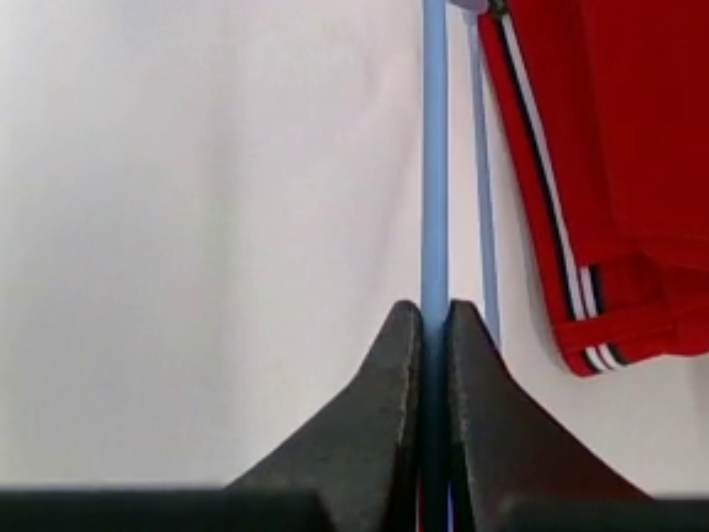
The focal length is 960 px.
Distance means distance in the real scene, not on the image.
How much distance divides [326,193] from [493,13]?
0.392 ft

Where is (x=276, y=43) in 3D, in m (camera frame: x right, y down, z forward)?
(-0.035, -0.101, 0.437)

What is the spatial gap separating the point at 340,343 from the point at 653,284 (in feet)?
0.434

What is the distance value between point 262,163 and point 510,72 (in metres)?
0.122

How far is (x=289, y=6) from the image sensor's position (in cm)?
44.3

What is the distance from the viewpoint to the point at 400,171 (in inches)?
17.15

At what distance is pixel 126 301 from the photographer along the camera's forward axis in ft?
1.287

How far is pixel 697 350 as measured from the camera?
38.7 centimetres

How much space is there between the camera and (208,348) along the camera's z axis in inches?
15.55

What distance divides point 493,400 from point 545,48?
34.7 centimetres

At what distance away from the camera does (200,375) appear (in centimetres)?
39.2

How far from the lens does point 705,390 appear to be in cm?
44.3

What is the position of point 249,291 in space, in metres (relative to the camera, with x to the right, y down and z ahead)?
(-0.042, 0.010, 0.405)

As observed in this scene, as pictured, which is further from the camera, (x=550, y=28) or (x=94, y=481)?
(x=550, y=28)

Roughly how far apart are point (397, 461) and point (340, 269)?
1.079 feet

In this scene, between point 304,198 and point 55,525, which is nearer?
point 55,525

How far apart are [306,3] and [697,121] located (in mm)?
196

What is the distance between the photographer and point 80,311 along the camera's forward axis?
38.7 cm

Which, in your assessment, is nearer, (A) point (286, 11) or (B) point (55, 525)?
(B) point (55, 525)

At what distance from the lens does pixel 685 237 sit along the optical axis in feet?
1.146

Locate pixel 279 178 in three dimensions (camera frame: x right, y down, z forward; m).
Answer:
(-0.032, -0.038, 0.421)

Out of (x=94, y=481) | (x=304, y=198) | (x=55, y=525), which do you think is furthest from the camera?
(x=304, y=198)

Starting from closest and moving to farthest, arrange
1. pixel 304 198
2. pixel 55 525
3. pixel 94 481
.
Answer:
pixel 55 525 < pixel 94 481 < pixel 304 198
